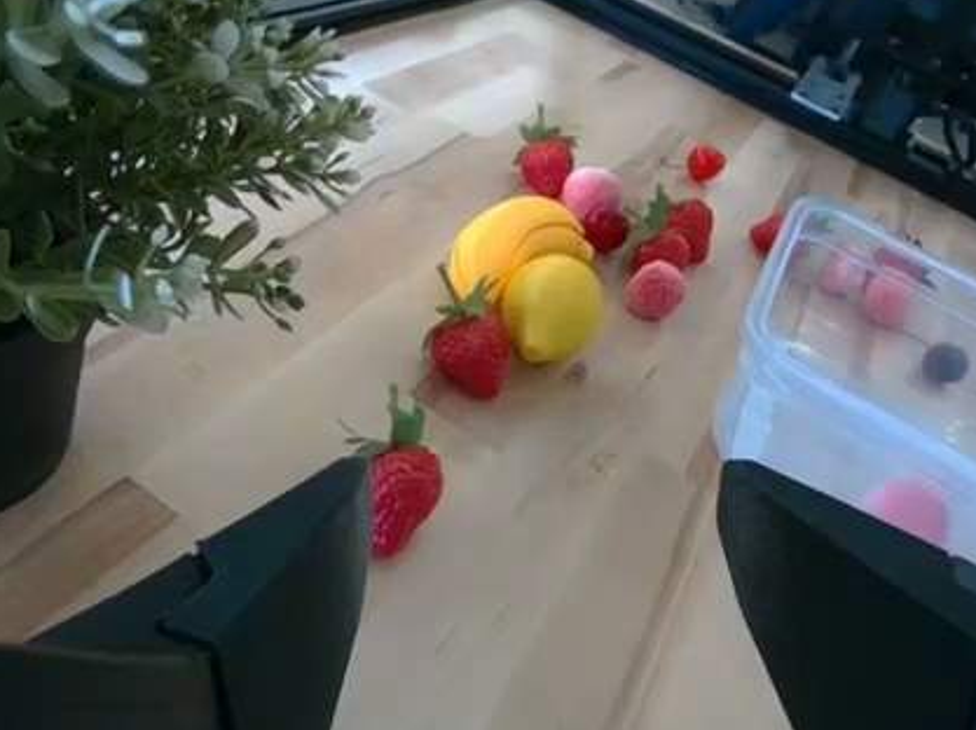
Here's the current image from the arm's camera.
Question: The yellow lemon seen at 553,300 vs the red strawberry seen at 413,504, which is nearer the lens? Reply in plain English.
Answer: The red strawberry is closer.

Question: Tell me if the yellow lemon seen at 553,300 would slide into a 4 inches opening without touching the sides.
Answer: yes

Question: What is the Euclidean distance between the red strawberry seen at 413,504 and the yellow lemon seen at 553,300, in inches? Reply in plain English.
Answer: They're about 4.6 inches apart.

